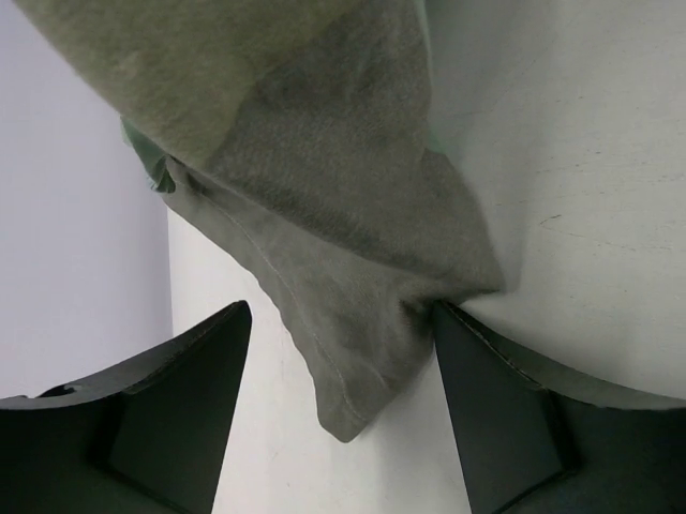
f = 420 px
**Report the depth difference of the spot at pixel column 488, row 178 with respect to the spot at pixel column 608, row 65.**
roughly 2.8 cm

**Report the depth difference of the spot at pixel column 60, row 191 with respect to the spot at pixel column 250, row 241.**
roughly 17.6 cm

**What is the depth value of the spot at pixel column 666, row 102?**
roughly 8.9 cm

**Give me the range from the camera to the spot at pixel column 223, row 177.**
roughly 9.8 cm

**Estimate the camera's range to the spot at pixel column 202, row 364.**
roughly 10.3 cm

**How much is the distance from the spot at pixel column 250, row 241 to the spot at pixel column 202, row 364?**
roughly 13.9 cm

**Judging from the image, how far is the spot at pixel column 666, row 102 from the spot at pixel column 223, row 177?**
roughly 9.8 cm

